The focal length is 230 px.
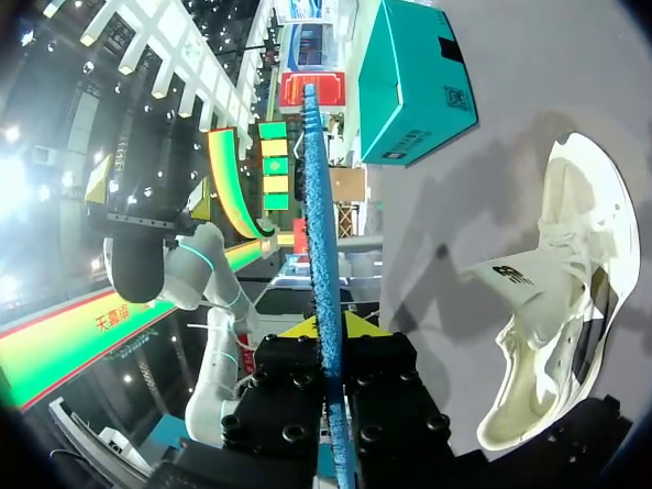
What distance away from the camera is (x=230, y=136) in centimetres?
627.4

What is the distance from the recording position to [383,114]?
608 mm

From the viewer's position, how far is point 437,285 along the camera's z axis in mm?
474

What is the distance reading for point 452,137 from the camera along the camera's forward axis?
0.370m

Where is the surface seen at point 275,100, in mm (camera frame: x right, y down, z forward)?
(-1845, -5043, 6978)

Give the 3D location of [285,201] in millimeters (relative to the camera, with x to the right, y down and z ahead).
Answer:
(-1335, -1391, 7456)

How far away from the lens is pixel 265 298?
595.8 cm

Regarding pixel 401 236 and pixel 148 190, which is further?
pixel 148 190

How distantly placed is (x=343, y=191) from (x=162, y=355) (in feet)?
21.251

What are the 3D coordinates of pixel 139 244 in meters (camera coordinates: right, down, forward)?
(-0.195, 0.004, 0.186)

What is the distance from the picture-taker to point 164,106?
14.151 ft

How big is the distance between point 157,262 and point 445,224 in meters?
0.486

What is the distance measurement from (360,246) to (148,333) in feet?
18.609

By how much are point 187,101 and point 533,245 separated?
770.8cm

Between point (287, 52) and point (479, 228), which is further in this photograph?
point (287, 52)

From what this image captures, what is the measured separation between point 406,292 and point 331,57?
746.3 cm

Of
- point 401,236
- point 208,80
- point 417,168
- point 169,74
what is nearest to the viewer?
point 417,168

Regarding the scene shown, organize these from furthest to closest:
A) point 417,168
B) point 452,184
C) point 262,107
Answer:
point 262,107 > point 417,168 > point 452,184

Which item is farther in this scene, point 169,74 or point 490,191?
point 169,74

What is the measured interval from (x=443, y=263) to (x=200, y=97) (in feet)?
26.467

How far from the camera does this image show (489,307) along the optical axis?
285mm

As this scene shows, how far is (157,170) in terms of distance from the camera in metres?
4.751

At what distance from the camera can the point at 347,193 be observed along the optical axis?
15.961 feet
